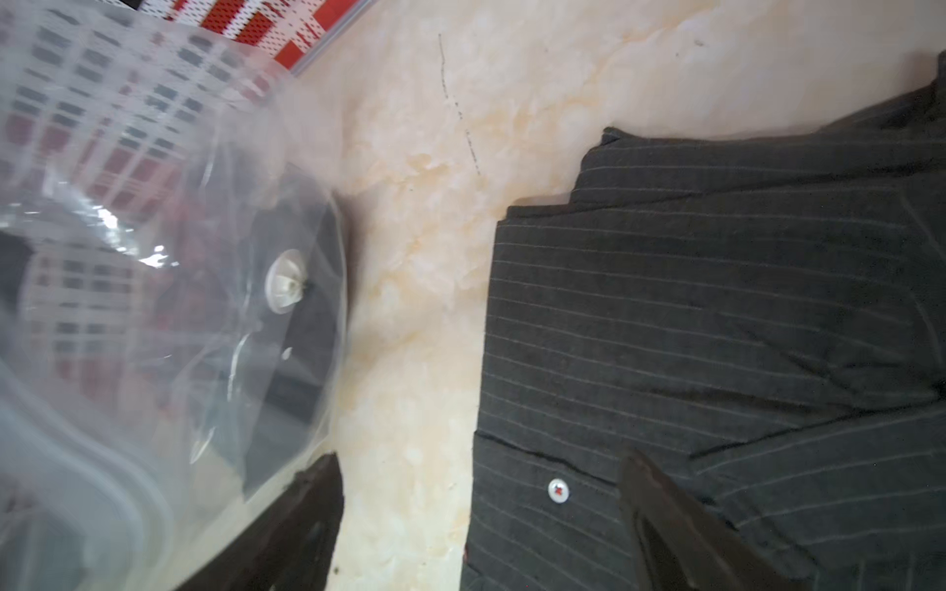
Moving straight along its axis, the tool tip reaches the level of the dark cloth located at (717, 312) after 3.0 inches.
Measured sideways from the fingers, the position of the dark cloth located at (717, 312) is 4.5 inches right.
